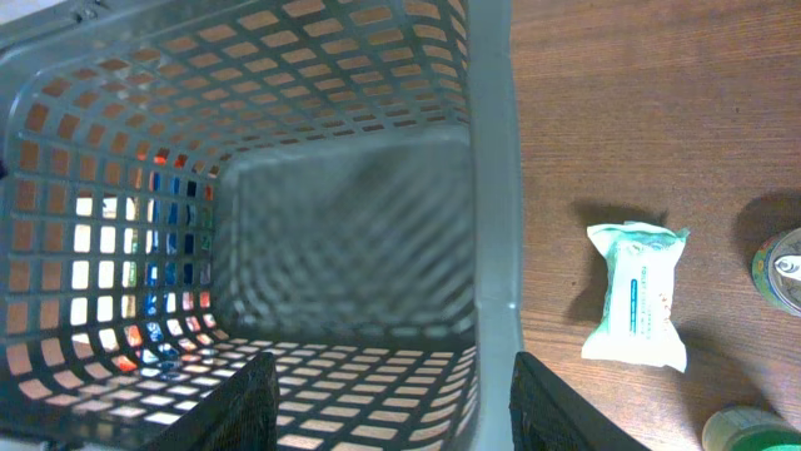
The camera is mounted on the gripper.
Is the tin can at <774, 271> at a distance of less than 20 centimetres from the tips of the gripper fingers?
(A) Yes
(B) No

B

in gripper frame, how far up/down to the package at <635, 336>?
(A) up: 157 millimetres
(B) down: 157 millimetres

B

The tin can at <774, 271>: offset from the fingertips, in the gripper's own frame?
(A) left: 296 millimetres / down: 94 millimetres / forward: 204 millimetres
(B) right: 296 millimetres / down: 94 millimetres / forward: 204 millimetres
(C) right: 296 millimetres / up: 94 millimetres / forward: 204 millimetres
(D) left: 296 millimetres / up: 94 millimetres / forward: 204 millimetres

B

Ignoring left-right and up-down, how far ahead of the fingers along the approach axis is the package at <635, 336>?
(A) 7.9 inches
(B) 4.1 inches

A

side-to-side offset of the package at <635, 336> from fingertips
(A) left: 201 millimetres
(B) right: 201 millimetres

B

